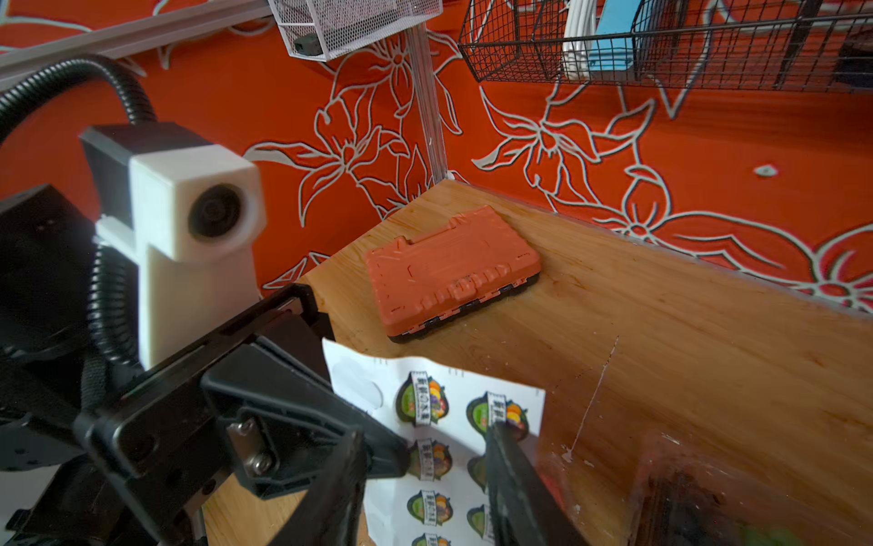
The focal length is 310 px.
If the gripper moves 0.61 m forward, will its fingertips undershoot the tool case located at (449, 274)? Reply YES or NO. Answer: NO
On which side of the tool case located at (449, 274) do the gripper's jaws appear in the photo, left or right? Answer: Left
